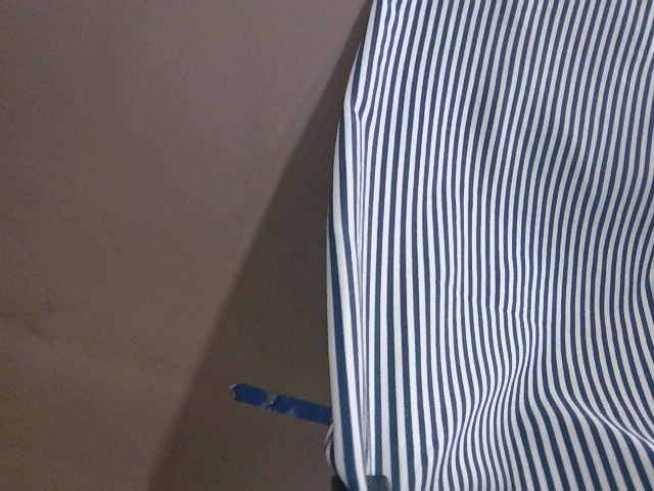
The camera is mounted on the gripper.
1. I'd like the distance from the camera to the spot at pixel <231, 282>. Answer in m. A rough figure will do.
0.26
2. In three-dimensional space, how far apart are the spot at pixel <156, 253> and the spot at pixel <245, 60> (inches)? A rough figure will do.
5
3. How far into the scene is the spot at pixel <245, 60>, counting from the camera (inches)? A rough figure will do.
10
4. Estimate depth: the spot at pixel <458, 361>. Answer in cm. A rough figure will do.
26
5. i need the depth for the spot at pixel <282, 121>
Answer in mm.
266
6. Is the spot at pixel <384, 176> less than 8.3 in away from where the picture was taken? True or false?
False
